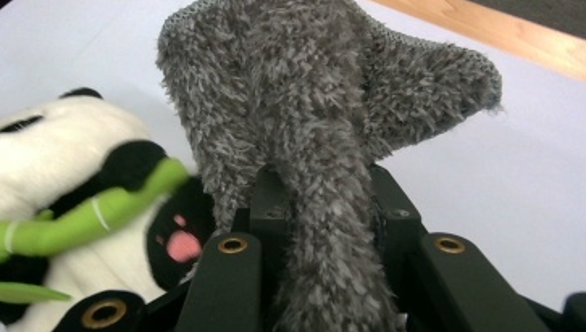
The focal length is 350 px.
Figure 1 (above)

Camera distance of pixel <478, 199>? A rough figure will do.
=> 26 centimetres.
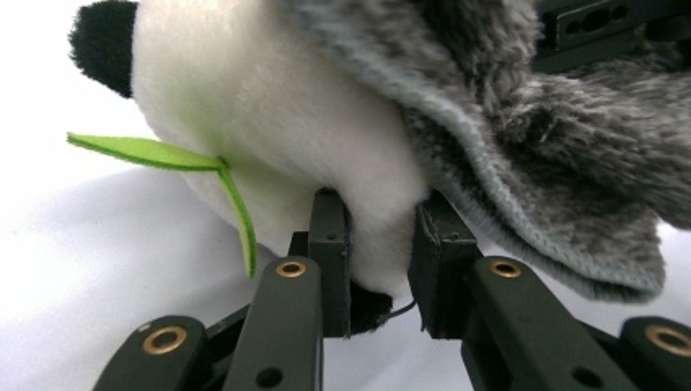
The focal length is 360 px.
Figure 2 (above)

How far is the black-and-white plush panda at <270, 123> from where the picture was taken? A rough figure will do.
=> 9 centimetres.
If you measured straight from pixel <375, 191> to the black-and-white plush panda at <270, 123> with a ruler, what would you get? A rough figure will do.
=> 3 centimetres.
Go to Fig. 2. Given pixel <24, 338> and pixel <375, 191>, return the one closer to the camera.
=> Pixel <375, 191>.
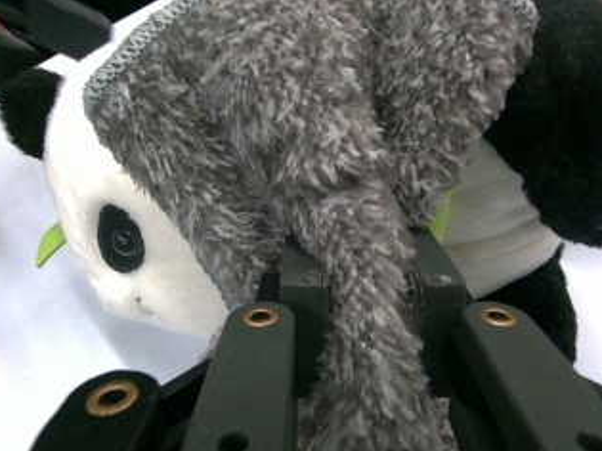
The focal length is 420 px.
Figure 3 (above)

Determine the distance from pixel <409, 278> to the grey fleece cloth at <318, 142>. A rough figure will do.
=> 3 centimetres.
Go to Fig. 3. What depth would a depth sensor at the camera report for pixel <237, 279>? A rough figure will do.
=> 10 centimetres.
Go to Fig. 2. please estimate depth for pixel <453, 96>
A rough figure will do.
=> 10 centimetres.
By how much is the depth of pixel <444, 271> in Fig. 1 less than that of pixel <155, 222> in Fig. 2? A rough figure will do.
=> 9 centimetres.
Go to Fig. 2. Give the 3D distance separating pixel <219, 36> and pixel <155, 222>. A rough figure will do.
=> 9 centimetres.
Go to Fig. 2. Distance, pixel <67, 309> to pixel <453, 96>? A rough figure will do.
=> 15 centimetres.
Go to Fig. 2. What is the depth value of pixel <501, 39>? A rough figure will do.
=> 10 centimetres.
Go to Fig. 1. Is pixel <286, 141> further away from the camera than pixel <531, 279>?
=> No.
